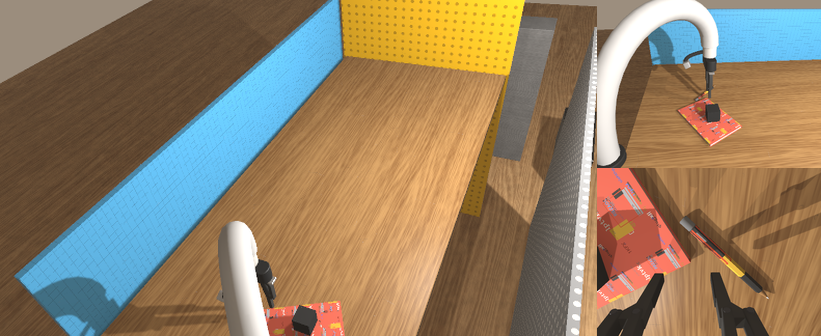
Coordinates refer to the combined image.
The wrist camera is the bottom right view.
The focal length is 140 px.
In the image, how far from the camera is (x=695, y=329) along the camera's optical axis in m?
0.210

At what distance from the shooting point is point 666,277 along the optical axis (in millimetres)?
173

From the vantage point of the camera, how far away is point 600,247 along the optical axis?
5.65 inches

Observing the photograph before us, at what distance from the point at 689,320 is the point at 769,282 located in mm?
124

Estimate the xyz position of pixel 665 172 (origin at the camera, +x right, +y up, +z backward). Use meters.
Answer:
(-0.041, 0.076, -0.128)

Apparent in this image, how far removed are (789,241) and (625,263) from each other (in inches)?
7.31

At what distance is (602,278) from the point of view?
14.8 centimetres

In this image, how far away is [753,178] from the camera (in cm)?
13.5

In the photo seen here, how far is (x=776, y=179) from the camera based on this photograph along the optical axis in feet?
0.448

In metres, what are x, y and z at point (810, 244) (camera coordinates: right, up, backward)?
(0.109, 0.008, -0.163)

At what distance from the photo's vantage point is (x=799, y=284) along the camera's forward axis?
0.602 ft

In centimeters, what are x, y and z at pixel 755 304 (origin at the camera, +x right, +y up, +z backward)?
(6.2, -7.1, -19.4)

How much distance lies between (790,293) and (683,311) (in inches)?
5.65

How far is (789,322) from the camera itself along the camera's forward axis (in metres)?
0.208

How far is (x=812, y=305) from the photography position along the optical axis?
7.75 inches
